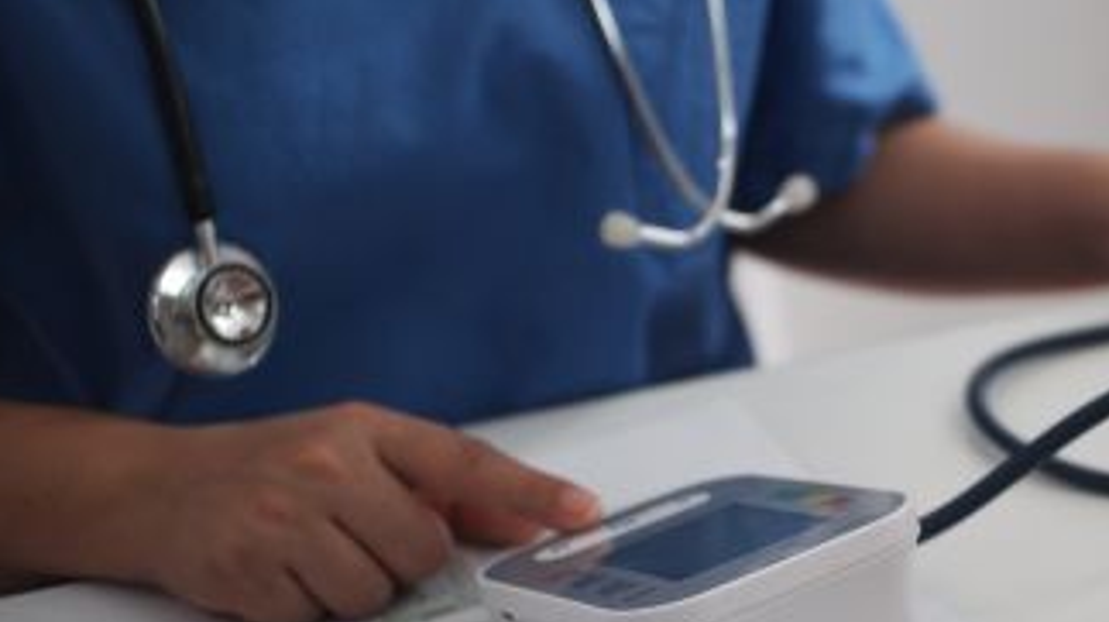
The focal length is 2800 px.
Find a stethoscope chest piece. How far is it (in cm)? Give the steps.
Location: (214, 311)
Opposite edges: (200, 242), (228, 372)
Span in pixels = √((228 - 200)² + (372 - 242)²) = 133 px
Physical span ≈ 4.8 cm
Distance from the camera = focal length × physical span / span in pixels = 2800 × 4.8 / 133 = 101.1 cm
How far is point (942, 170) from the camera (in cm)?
128.4
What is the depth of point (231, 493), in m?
0.936
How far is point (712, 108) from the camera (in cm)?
119.1
